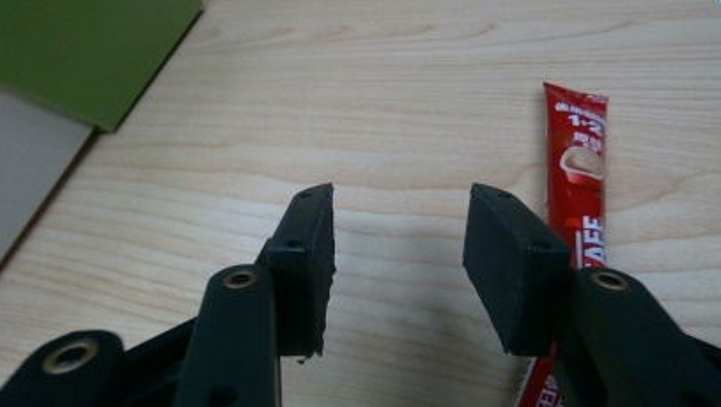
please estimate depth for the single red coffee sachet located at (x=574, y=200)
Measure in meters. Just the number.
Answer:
0.10
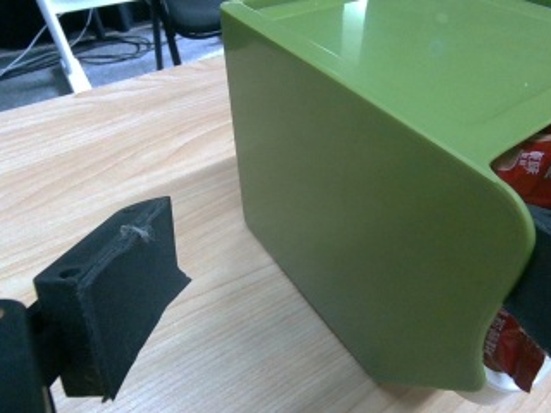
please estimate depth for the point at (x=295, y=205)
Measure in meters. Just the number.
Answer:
0.16
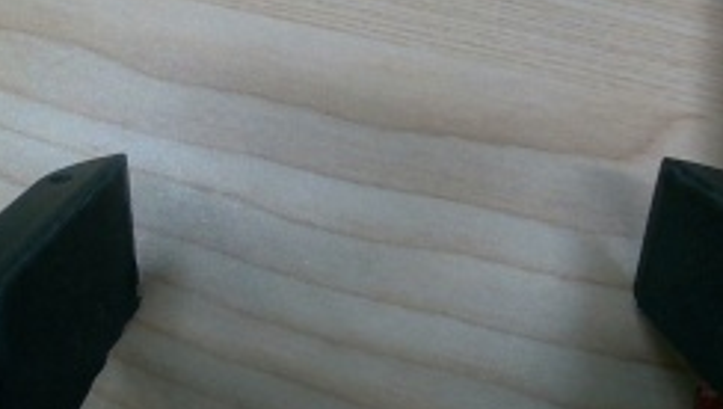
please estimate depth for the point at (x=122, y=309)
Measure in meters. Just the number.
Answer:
0.09
